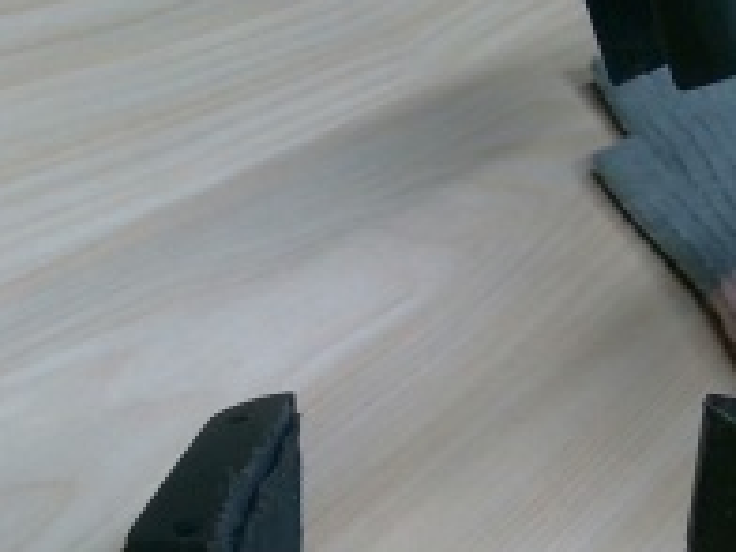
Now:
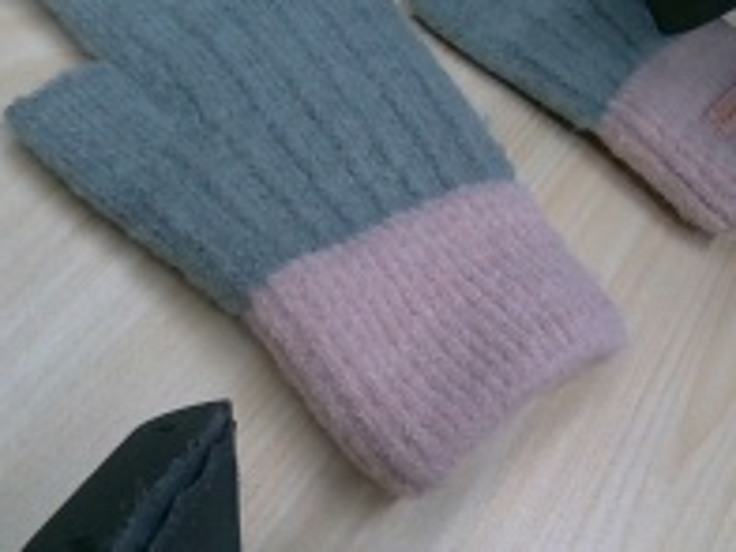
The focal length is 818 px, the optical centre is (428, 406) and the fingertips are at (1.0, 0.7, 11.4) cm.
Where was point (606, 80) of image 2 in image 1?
out of view
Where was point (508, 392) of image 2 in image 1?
out of view
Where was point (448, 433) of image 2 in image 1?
out of view
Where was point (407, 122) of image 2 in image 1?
out of view
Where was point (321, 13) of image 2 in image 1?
out of view
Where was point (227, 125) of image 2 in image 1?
[702, 185]
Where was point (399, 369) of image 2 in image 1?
out of view
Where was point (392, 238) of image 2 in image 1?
out of view
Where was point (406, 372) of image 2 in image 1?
out of view
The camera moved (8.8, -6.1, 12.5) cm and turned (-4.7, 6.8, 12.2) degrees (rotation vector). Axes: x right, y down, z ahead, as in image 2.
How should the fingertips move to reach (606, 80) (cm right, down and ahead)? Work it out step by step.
Match in image 1: out of view, so can't triangulate
Estimated depth ≈ 23.3 cm
Right of the camera = (x - centre x) * depth / focal length = (606 - 428) * 23.3 / 818 = 5.1 cm
Down from the camera = (y - centre y) * depth / focal length = (80 - 406) * 23.3 / 818 = -9.3 cm
Offset = (right, down, depth) - fingertips = (5.1, -9.3, 23.3) - (1.0, 0.7, 11.4) = (4.1, -10.0, 11.9) cm
Between the fingers? no
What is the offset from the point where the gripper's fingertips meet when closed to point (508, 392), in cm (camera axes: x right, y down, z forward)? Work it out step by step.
Match in image 1: out of view, so can't triangulate
Estimated depth ≈ 16.4 cm
Right of the camera = (x - centre x) * depth / focal length = (508 - 428) * 16.4 / 818 = 1.6 cm
Down from the camera = (y - centre y) * depth / focal length = (392 - 406) * 16.4 / 818 = -0.3 cm
Offset = (right, down, depth) - fingertips = (1.6, -0.3, 16.4) - (1.0, 0.7, 11.4) = (0.6, -1.0, 5.0) cm
Between the fingers? no
